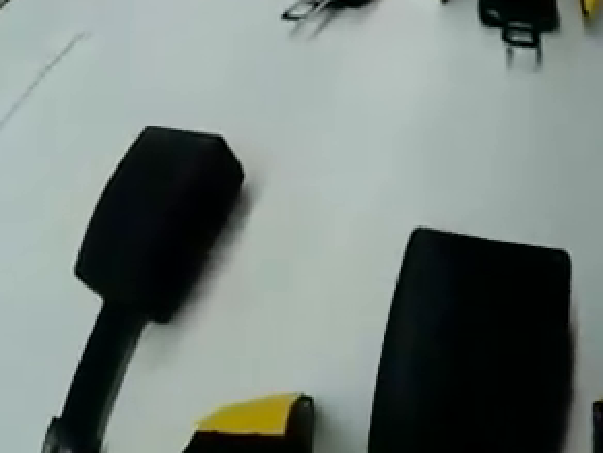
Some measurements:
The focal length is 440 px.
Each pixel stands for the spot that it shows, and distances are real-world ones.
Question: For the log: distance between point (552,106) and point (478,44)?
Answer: About 6.6cm.

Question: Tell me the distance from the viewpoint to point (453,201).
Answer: About 16.2cm.

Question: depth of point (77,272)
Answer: About 16.4cm.

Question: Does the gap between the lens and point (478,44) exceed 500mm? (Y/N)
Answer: N.

